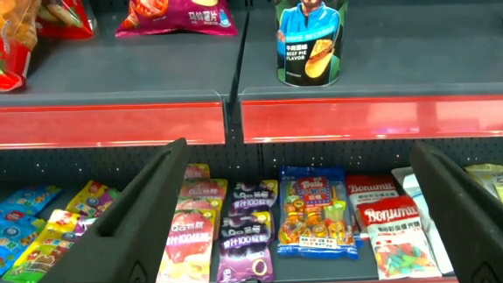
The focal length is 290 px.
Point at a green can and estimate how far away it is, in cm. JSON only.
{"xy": [311, 44], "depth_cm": 24.6}
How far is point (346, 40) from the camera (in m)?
0.372
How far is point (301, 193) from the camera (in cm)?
64.3
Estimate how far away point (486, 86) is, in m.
0.266
